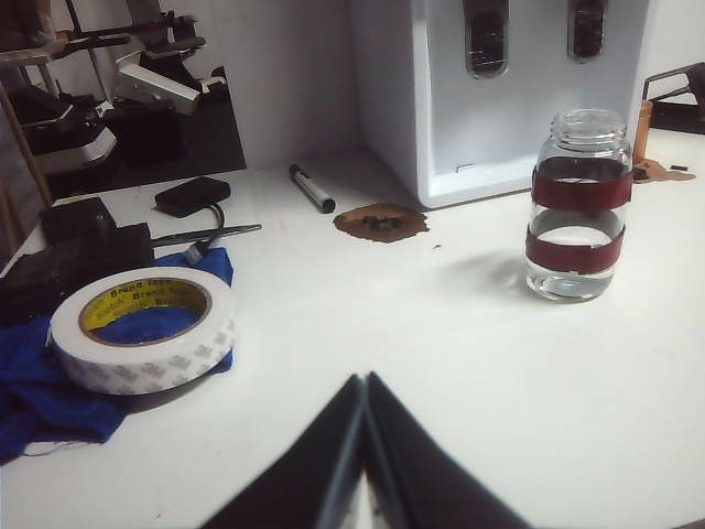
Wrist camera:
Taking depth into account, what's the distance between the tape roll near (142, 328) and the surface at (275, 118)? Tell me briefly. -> Somewhere around 434 mm.
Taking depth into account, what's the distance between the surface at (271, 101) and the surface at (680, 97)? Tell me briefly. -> Somewhere around 604 mm.
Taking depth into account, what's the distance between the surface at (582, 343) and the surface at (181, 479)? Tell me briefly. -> Somewhere around 269 mm.
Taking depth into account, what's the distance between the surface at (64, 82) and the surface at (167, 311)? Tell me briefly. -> Somewhere around 4562 mm.
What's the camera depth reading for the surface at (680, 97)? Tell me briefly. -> Somewhere near 750 mm.
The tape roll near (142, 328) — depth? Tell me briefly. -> Close to 353 mm.
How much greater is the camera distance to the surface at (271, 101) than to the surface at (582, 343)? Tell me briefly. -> Roughly 347 mm.
